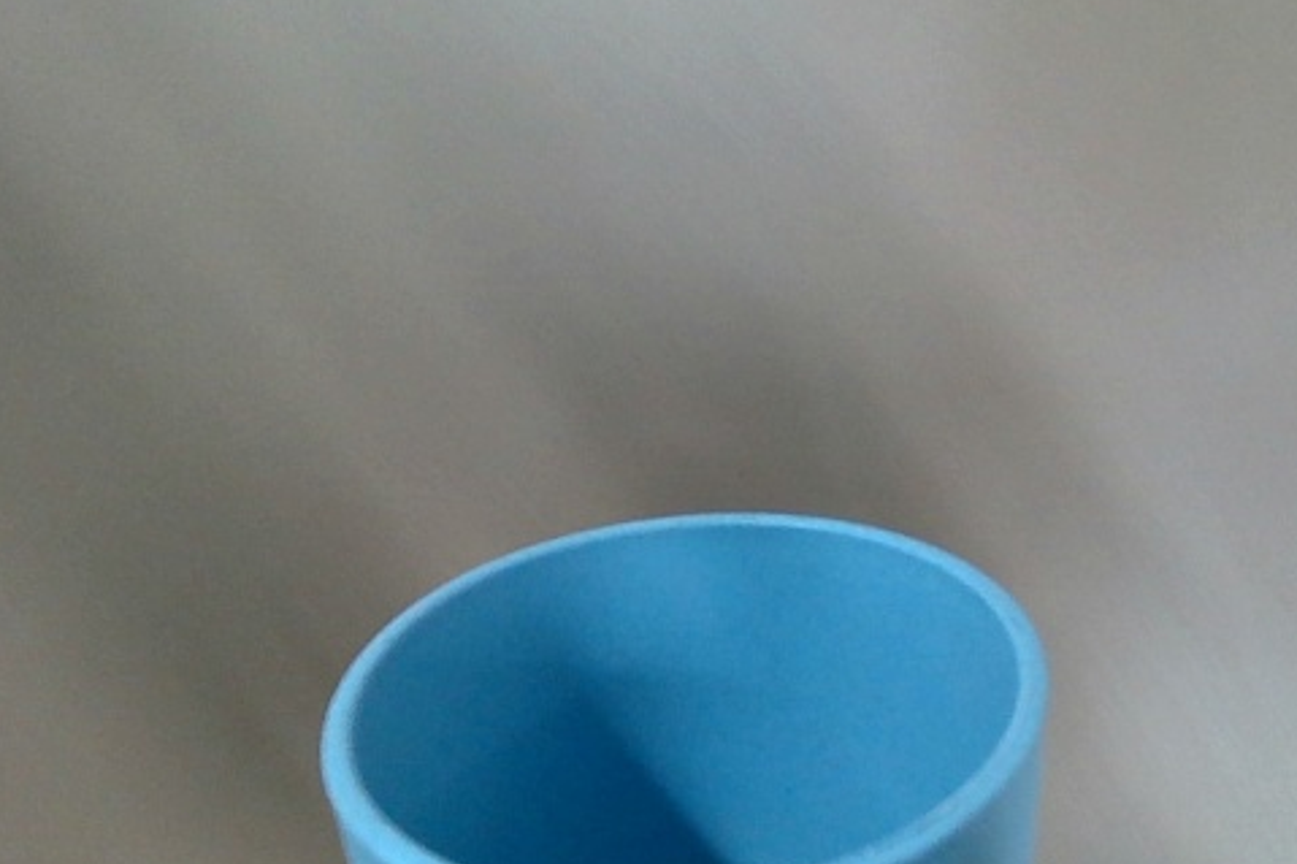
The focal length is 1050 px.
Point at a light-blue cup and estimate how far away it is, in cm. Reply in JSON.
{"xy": [683, 781], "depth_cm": 15.3}
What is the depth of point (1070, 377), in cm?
25.6
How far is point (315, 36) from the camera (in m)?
0.30
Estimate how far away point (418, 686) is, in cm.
12.2
